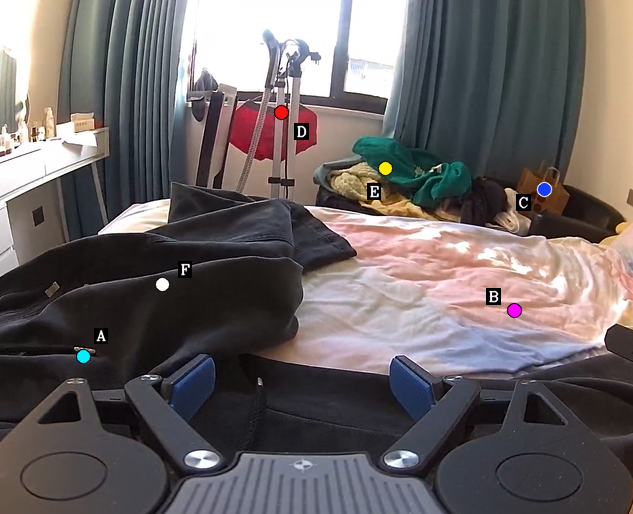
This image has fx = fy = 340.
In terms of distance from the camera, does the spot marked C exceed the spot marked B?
yes
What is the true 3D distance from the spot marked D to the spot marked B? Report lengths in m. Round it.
1.15 meters
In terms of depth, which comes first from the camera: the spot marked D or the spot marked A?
the spot marked A
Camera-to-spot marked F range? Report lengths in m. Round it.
0.31 meters
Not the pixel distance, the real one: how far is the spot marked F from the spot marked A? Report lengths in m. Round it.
0.11 meters
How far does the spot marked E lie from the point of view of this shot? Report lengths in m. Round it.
1.63 meters
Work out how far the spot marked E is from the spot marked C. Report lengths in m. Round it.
0.97 meters
